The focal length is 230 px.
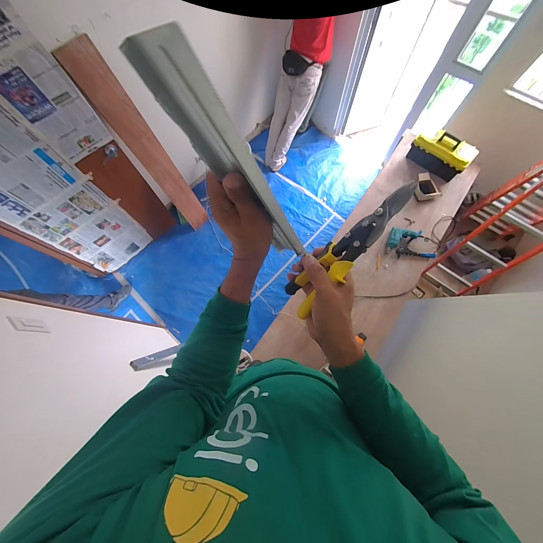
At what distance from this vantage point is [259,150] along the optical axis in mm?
2570

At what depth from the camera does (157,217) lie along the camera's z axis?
86.08 inches

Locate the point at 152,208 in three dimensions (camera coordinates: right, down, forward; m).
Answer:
(-1.053, -0.555, 2.072)

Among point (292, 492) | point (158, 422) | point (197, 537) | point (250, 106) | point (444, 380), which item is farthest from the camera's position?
point (250, 106)

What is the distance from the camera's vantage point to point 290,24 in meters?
1.767

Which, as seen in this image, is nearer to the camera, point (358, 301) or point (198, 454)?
point (198, 454)

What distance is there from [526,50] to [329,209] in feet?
5.061

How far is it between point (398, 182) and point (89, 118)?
1.999 metres

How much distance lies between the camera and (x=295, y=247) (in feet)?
1.232

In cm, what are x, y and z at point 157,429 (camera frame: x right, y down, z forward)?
(-13.0, 18.1, 26.8)

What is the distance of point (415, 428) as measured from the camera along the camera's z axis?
0.315 metres

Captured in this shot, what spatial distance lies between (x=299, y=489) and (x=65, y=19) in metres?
1.845

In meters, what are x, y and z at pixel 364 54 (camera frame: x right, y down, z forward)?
(0.761, -1.774, 1.913)

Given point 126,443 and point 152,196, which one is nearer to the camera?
point 126,443

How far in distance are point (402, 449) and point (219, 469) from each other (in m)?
0.237

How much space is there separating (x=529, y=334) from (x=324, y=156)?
2292 millimetres

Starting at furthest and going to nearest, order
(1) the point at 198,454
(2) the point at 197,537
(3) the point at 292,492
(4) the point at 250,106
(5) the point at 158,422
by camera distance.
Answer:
(4) the point at 250,106, (5) the point at 158,422, (1) the point at 198,454, (3) the point at 292,492, (2) the point at 197,537

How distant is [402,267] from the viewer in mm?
1558

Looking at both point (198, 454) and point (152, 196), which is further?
point (152, 196)

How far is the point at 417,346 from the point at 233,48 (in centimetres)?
269.2

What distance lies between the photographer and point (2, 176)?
3.903 ft

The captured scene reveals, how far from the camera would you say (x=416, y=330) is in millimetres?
1623

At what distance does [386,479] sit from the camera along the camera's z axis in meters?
0.249
